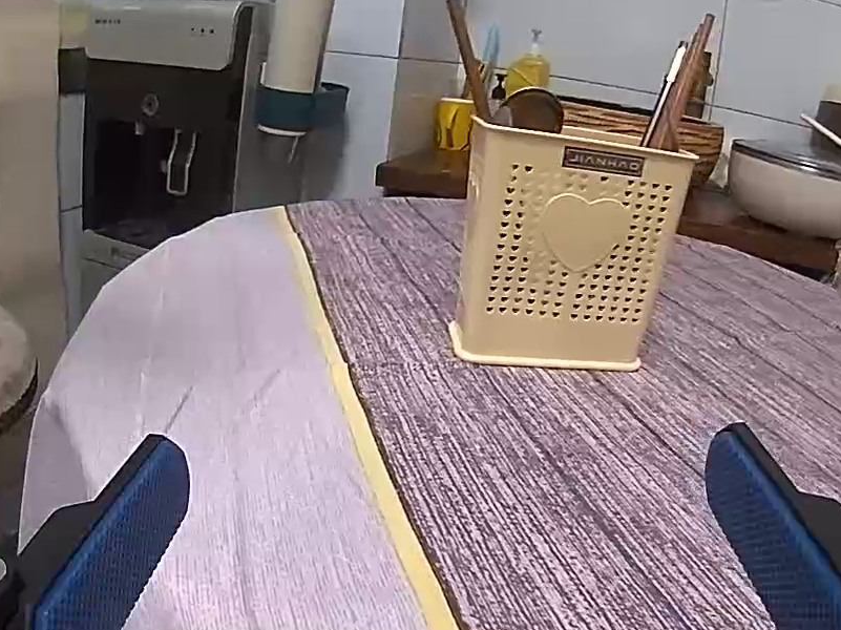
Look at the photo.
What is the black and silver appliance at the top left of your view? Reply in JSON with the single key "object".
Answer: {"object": "water dispenser"}
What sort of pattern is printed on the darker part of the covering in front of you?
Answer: Wood-plank grain
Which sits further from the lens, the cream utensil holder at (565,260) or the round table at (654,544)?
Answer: It would be the cream utensil holder.
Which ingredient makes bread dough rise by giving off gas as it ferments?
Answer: Yeast
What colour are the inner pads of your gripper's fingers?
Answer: Blue
